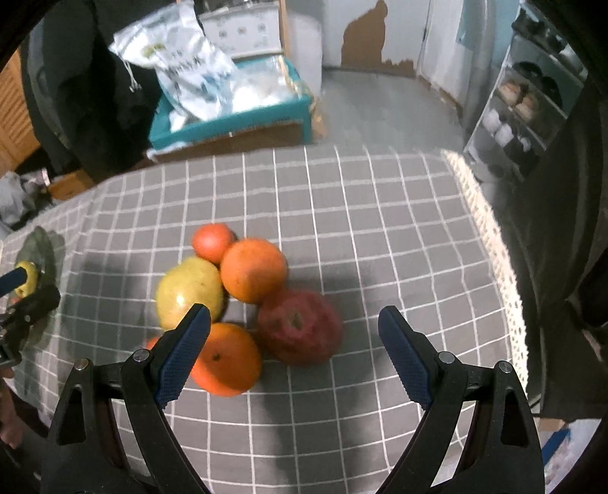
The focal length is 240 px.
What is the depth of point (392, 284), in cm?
23.0
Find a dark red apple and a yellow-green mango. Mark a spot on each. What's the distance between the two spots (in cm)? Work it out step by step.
Dark red apple: pixel (300, 326), depth: about 16.6 cm
Yellow-green mango: pixel (190, 290), depth: about 18.5 cm
Offset across the image: about 9.6 cm
Depth offset = 18.5 - 16.6 = 1.9 cm
Total distance = sqrt(offset across the image^2 + depth offset^2) = sqrt(9.6^2 + 1.9^2) = 9.8 cm
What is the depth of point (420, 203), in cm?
26.3
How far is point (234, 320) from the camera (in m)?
0.23
